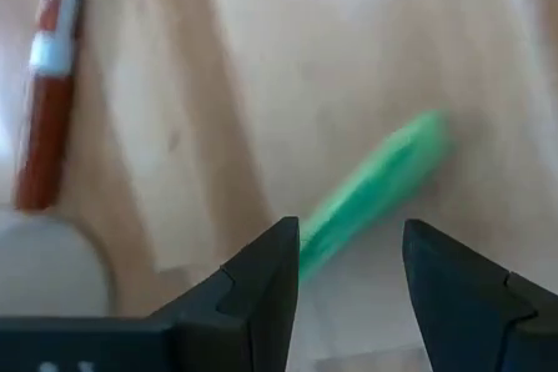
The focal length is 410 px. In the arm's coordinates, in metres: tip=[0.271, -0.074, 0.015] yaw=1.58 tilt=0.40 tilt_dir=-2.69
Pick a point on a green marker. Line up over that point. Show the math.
Green marker: at (368, 191)
Going straight down, the gripper lands at: (363, 233)
Gap right in the picture ≈ 0.002 m
Gap up in the picture ≈ 0.013 m
Picture right, in the arm's axes = (cos(yaw), sin(yaw)) = (cos(1.58), sin(1.58)) = (-0.009, 1.000)
Picture up, in the arm's axes = (-sin(yaw), cos(yaw)) = (-1.000, -0.009)
Move = gap right × picture right + gap up × picture up = 0.002 × (-0.009, 1.000) + 0.013 × (-1.000, -0.009) = (-0.013, 0.002) m
Goal = tip + move = (0.271, -0.074) + (-0.013, 0.002) = (0.258, -0.072) m
Length of the move = √((-0.013)² + 0.002²) = 0.013 m
Lined up before the move (within 0.02 m)? 0.013 < 0.02, so yes
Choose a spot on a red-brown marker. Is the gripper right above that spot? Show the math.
Red-brown marker: at (50, 79)
Going straight down, the gripper lands at: (363, 233)
Gap right in the picture ≈ -0.100 m
Gap up in the picture ≈ 0.049 m
Picture right, in the arm's axes = (cos(yaw), sin(yaw)) = (cos(1.58), sin(1.58)) = (-0.009, 1.000)
Picture up, in the arm's axes = (-sin(yaw), cos(yaw)) = (-1.000, -0.009)
Move = gap right × picture right + gap up × picture up = -0.100 × (-0.009, 1.000) + 0.049 × (-1.000, -0.009) = (-0.048, -0.100) m
Goal = tip + move = (0.271, -0.074) + (-0.048, -0.100) = (0.223, -0.174) m
Length of the move = √((-0.048)² + (-0.100)²) = 0.111 m
Lined up (within 0.02 m)? 0.111 ≥ 0.02, so no
